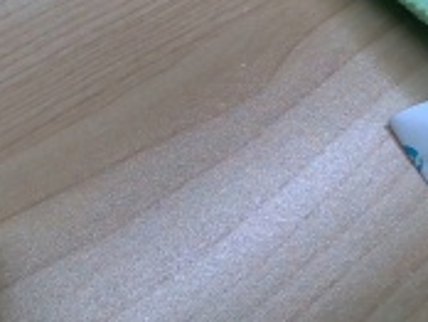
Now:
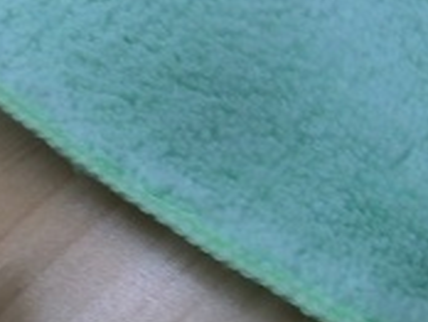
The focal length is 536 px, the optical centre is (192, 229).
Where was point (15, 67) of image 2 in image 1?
out of view
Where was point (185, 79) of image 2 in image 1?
out of view
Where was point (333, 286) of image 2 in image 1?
out of view
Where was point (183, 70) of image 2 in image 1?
out of view
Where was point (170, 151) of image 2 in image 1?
out of view
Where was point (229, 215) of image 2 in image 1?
out of view
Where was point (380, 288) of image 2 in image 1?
out of view
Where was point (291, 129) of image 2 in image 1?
out of view
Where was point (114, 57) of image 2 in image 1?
out of view
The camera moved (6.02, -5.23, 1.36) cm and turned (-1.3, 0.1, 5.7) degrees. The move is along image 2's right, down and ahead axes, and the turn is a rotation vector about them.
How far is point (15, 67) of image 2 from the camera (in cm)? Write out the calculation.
Same point in image 1: out of view, so can't triangulate
Estimated depth ≈ 10.4 cm
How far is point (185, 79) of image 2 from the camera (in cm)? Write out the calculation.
Same point in image 1: out of view, so can't triangulate
Estimated depth ≈ 10.2 cm
